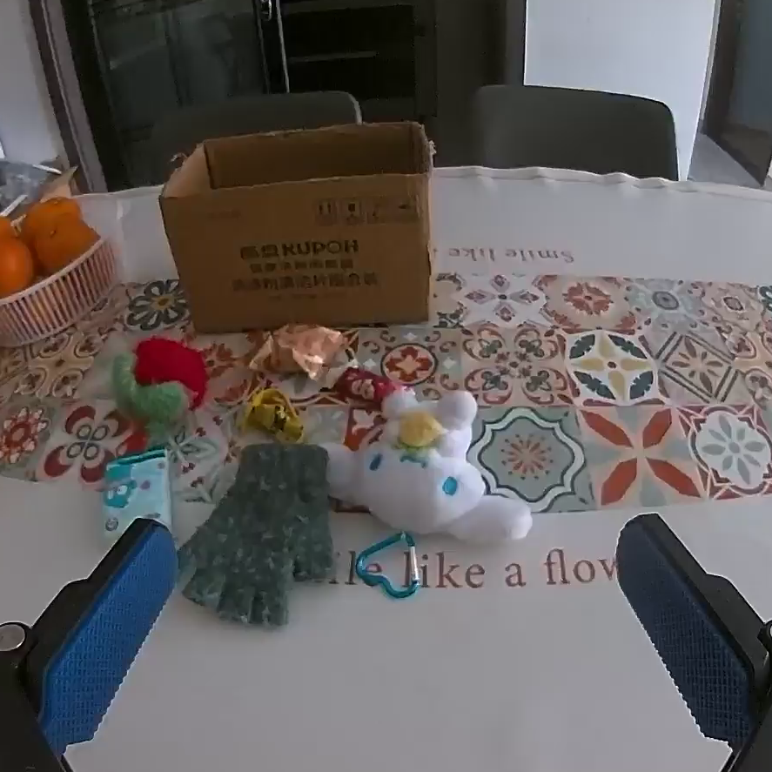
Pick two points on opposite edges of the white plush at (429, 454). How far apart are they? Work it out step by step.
Physical span ≈ 8.5 cm
Edge pixels: (425, 532), (433, 401)
Span in the image = √((433 − 425)² + (532 − 401)²) = 131 px
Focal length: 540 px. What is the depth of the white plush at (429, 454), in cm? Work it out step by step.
Depth = focal length × physical span / span in the image = 540 × 8.5 / 131 = 35.0 cm
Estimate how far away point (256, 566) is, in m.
0.31
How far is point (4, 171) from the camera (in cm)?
147.5
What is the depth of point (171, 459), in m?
0.41
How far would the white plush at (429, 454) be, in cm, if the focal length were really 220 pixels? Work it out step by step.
Depth = focal length × physical span / span in the image = 220 × 8.5 / 131 = 14.3 cm
